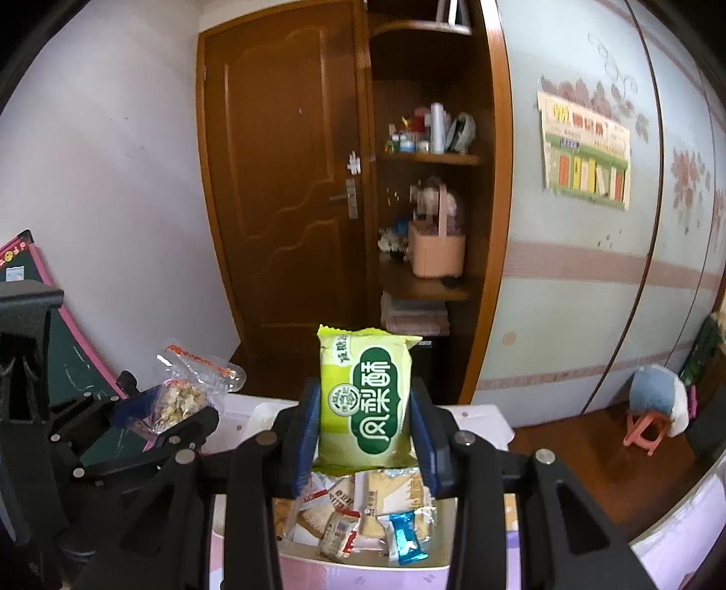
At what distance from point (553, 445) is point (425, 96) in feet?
5.705

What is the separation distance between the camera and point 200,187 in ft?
3.879

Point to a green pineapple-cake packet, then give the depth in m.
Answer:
(365, 400), 0.097 m

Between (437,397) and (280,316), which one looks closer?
(437,397)

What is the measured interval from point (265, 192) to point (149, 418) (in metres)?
1.360

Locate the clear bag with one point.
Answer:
(182, 395)

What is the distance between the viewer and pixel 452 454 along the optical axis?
7.2cm

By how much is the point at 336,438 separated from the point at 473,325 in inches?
32.73

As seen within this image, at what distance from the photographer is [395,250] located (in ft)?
3.630

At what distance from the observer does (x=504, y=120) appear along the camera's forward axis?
498mm

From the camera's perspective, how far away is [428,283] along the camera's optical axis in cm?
90.2

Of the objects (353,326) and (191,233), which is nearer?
(191,233)

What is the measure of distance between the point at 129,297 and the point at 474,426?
118.3 cm

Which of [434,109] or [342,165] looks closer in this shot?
[434,109]

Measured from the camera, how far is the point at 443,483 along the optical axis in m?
0.064

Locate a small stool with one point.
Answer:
[646,426]

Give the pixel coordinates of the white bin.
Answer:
[318, 563]

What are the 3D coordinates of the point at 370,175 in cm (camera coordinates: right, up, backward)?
(3.3, 63.1, -117.3)

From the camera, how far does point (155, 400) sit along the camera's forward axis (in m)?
0.143

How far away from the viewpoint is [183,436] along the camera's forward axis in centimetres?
11.8

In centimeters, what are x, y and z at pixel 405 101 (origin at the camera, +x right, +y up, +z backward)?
(19.0, 94.9, -97.6)
